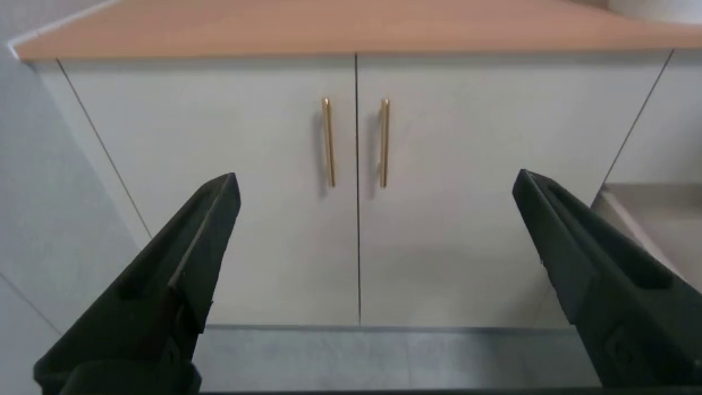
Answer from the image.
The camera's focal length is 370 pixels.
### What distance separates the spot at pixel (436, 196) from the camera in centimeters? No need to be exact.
63 cm

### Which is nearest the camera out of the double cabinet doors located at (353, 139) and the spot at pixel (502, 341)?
The double cabinet doors located at (353, 139)

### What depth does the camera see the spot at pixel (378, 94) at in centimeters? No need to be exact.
52 cm

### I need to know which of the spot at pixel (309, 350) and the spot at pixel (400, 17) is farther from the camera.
The spot at pixel (309, 350)

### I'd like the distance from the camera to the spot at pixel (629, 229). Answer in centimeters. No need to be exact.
56 cm

